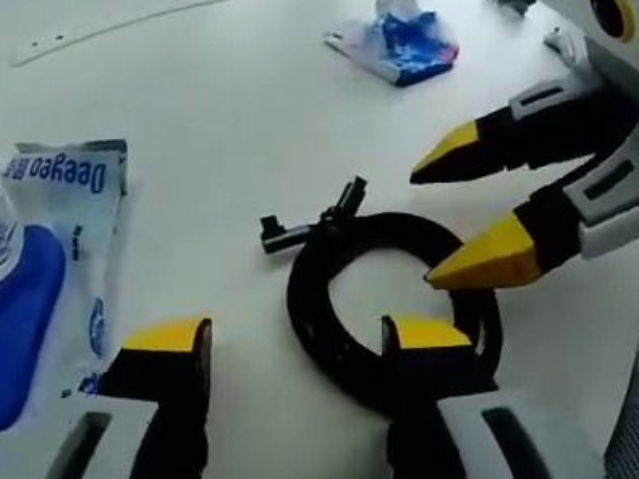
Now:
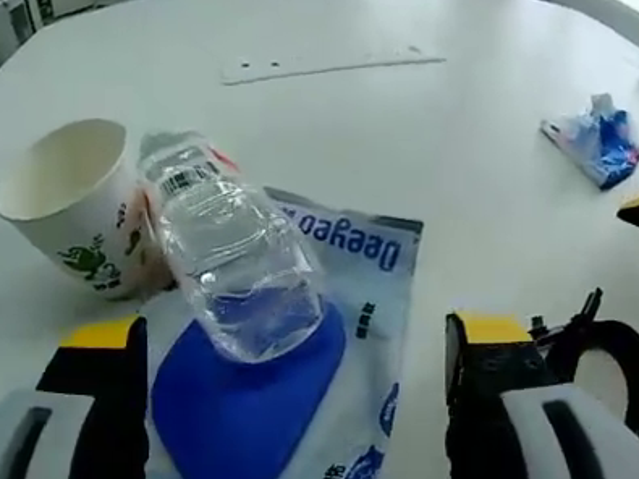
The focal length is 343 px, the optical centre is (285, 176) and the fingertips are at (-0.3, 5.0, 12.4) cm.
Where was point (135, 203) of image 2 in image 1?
out of view
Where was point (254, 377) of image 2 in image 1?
out of view
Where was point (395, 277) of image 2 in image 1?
[104, 197]
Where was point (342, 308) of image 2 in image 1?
[59, 235]
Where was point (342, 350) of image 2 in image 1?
[62, 273]
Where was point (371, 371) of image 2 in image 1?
[83, 289]
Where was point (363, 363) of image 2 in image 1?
[78, 283]
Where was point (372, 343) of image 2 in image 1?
[83, 263]
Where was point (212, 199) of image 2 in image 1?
out of view
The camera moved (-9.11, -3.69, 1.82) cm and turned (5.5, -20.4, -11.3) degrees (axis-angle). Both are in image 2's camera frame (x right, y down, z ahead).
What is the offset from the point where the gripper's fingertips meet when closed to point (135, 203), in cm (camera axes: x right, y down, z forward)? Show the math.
Match in image 1: out of view, so can't triangulate
Depth by eye ~ 15.3 cm
Right of the camera ~ -7.2 cm
Down from the camera ~ 1.3 cm
From the fingertips = (right, down, depth) - fingertips = (-7.2, 1.3, 15.3) - (-0.3, 5.0, 12.4) = (-6.9, -3.7, 2.9) cm
Between the fingers? no
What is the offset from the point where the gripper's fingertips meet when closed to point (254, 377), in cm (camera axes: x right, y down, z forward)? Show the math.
Match in image 1: out of view, so can't triangulate
Depth by eye ~ 13.1 cm
Right of the camera ~ -1.4 cm
Down from the camera ~ 8.8 cm
From the fingertips = (right, down, depth) - fingertips = (-1.4, 8.8, 13.1) - (-0.3, 5.0, 12.4) = (-1.1, 3.8, 0.7) cm
Between the fingers? no
